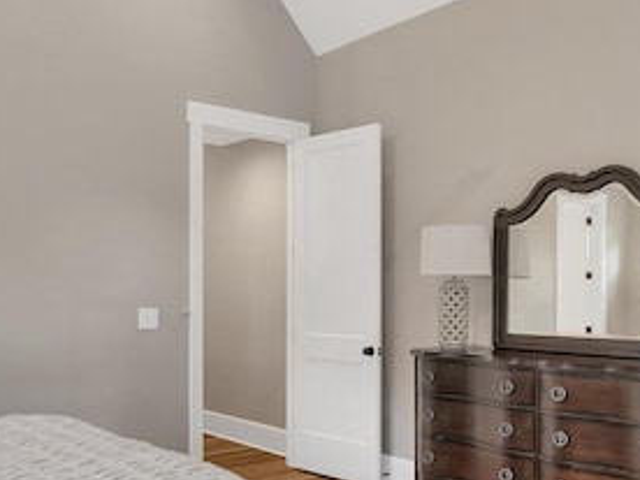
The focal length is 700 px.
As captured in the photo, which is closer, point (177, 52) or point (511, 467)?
point (511, 467)

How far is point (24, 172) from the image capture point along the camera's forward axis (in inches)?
131

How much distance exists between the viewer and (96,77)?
363cm

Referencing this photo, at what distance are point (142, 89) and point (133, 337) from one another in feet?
4.50

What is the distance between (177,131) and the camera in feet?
13.0

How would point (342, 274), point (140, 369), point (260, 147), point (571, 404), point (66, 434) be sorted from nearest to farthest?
point (66, 434), point (571, 404), point (140, 369), point (342, 274), point (260, 147)

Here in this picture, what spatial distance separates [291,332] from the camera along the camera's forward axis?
463 centimetres

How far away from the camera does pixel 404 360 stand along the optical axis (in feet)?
14.1

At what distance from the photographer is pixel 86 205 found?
3545 mm

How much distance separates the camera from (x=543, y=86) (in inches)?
150

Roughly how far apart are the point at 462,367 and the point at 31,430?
2120mm

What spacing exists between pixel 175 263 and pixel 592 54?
2341 millimetres

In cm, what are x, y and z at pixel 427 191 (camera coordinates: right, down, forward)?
(60, -27, 425)

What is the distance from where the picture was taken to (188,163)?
401cm

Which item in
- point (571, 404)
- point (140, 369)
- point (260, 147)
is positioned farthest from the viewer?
point (260, 147)

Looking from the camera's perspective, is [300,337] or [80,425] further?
[300,337]

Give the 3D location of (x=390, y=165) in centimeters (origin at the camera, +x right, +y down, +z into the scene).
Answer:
(40, -44, 444)

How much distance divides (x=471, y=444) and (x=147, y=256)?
1.93 m

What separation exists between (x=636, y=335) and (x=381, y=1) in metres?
2.34

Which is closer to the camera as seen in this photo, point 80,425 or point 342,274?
point 80,425

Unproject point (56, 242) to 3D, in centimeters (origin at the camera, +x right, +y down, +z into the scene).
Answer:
(-135, 1, 341)

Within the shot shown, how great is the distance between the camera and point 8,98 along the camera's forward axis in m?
3.29

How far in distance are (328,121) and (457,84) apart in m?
0.94
